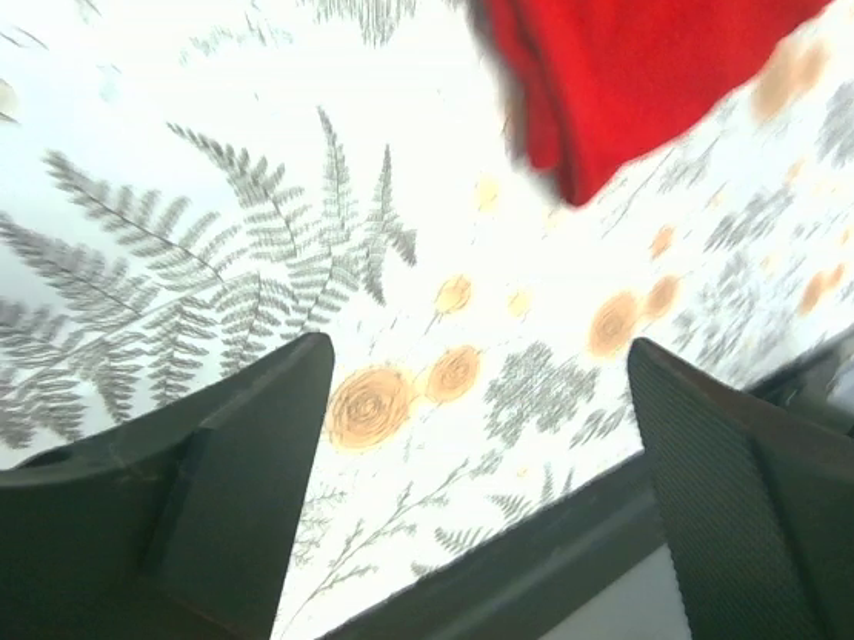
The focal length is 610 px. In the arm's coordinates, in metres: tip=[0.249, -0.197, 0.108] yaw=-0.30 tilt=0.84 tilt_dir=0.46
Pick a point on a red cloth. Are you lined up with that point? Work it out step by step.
Red cloth: pixel (634, 10)
Going straight down, the gripper lands at: (328, 266)
Error right in the picture: about 0.125 m
Error up in the picture: about 0.088 m
Picture right, in the arm's axes = (cos(yaw), sin(yaw)) = (cos(-0.30), sin(-0.30)) = (0.955, -0.296)
Picture up, in the arm's axes = (-sin(yaw), cos(yaw)) = (0.296, 0.955)
Move = error right * picture right + error up * picture up = 0.125 * (0.955, -0.296) + 0.088 * (0.296, 0.955) = (0.145, 0.047) m
Goal = tip + move = (0.249, -0.197) + (0.145, 0.047) = (0.394, -0.150) m
Length of the move = sqrt(0.145^2 + 0.047^2) = 0.152 m
Lined up (within 0.02 m)? 0.152 >= 0.02, so no
